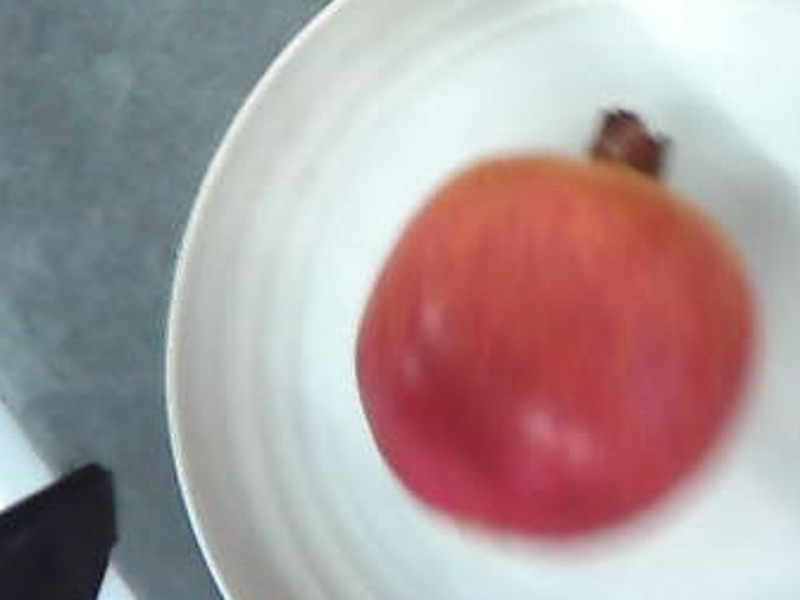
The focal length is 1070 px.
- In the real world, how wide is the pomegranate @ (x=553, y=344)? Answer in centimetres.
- The real-world width of the pomegranate @ (x=553, y=344) is close to 7.3 centimeters.
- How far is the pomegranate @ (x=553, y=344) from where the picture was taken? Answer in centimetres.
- Judging by eye, the pomegranate @ (x=553, y=344) is 17.8 centimeters from the camera.
